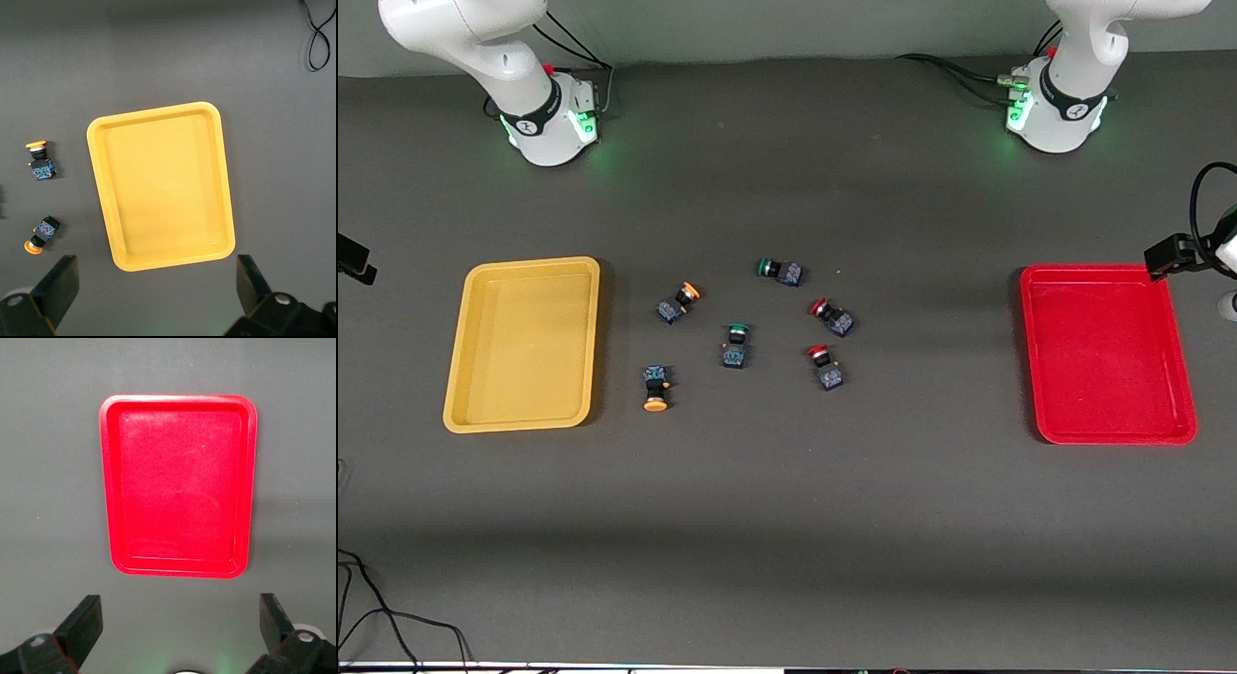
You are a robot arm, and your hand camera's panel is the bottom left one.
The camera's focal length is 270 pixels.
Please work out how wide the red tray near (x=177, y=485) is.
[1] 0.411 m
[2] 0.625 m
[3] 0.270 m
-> 3
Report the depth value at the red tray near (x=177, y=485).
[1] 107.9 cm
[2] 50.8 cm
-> 2
